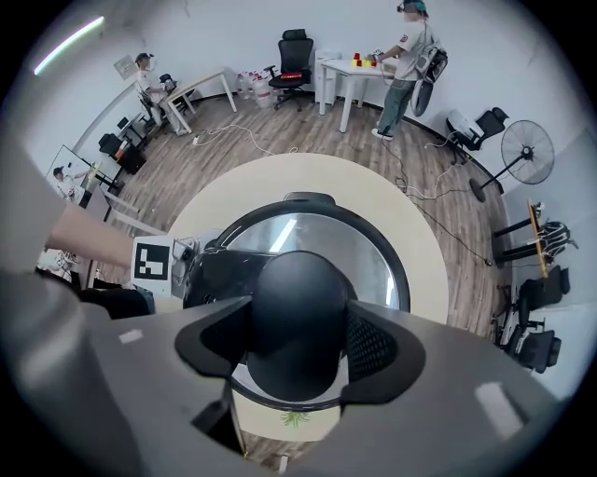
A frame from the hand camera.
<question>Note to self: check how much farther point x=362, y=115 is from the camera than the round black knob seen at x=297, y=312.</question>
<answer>Approximately 1.63 m.</answer>
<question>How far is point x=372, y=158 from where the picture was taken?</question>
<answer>Approximately 1.41 m.</answer>
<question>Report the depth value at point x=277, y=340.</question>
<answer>Approximately 0.10 m.</answer>
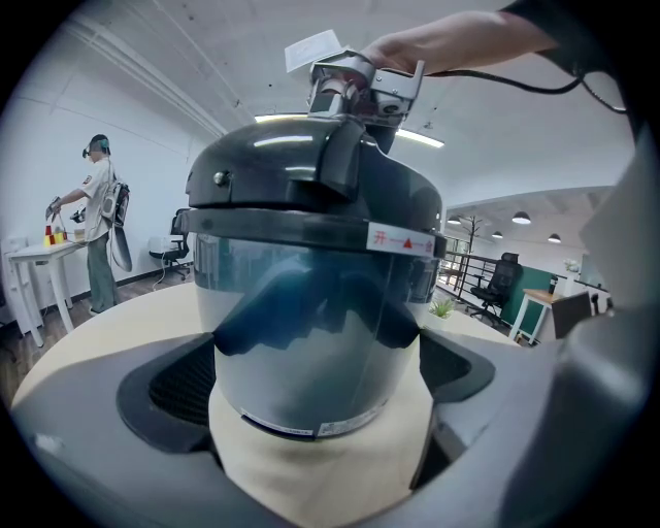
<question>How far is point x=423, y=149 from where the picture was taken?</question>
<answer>Approximately 3.19 m.</answer>
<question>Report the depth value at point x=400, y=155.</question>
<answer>Approximately 3.33 m.</answer>
